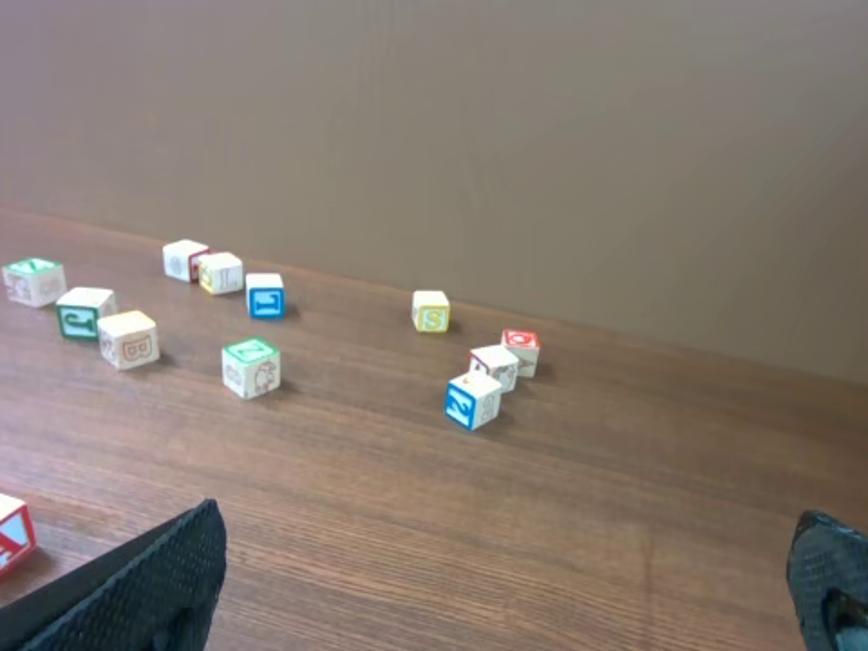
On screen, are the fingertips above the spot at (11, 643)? Yes
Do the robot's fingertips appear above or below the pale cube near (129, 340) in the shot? Below
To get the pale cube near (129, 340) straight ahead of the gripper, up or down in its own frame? Down
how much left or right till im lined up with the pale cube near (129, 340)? Left by 27.9cm
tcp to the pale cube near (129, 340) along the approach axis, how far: 30.9cm
